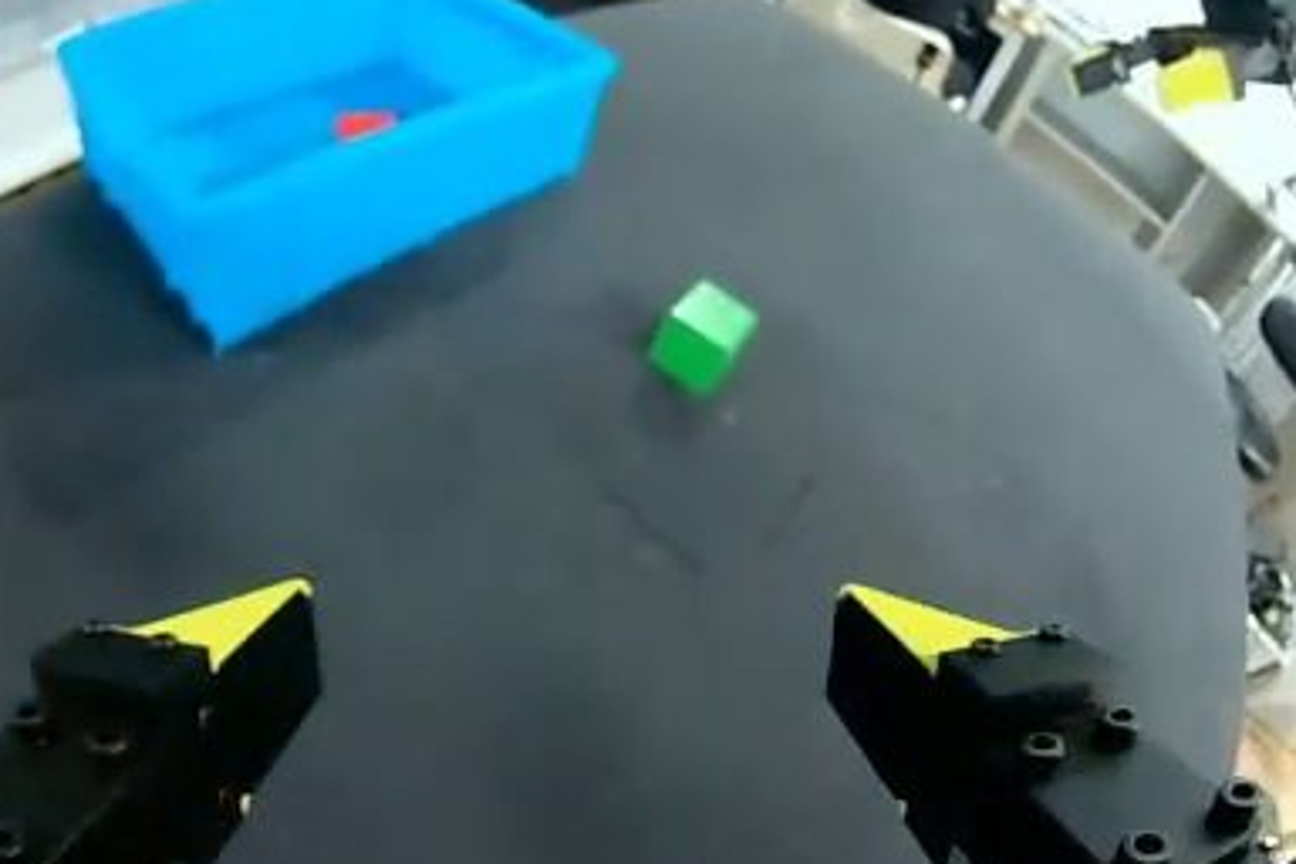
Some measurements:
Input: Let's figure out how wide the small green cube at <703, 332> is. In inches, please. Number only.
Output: 1.3
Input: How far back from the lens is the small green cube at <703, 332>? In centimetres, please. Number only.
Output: 28.2
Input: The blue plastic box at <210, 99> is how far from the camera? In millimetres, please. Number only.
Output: 334
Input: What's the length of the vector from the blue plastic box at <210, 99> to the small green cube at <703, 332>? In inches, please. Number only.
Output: 11.1
